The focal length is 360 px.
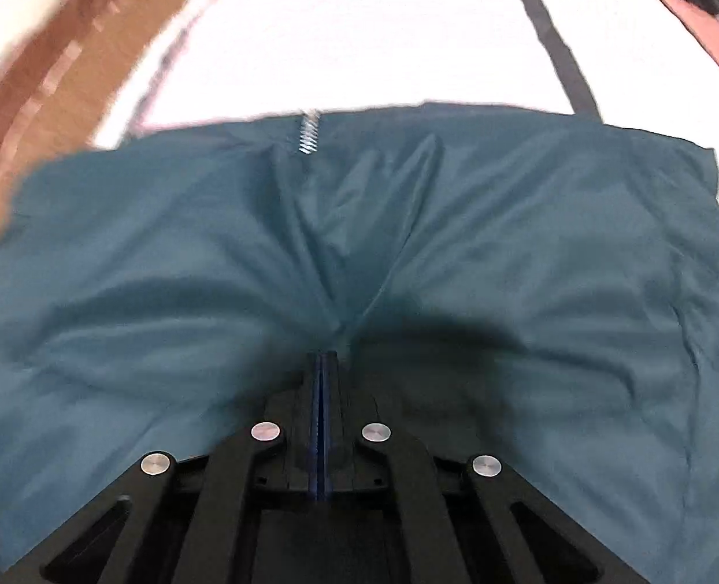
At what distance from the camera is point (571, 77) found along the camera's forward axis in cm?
18.6

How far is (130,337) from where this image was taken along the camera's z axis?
0.12 meters

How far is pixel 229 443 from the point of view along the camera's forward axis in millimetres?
72

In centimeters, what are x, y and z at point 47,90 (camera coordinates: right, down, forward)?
(-50.4, -33.2, 33.5)

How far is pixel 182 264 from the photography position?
12.9cm

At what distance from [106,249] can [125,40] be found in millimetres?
446

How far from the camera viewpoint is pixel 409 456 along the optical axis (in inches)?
2.80

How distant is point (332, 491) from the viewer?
2.59 inches

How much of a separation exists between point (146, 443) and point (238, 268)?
82mm

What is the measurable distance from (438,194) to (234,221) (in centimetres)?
8.3

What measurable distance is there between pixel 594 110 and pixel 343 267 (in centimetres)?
20.2

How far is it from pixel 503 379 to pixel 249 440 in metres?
0.09

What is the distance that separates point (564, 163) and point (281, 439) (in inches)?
6.24

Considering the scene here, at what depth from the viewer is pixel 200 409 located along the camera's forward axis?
12.0cm

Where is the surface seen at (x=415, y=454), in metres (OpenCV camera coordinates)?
(0.013, 0.036, 0.072)

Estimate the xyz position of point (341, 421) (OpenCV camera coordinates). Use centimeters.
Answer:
(-0.4, 3.3, 8.4)

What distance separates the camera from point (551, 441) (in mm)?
106

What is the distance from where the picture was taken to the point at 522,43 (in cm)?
20.0
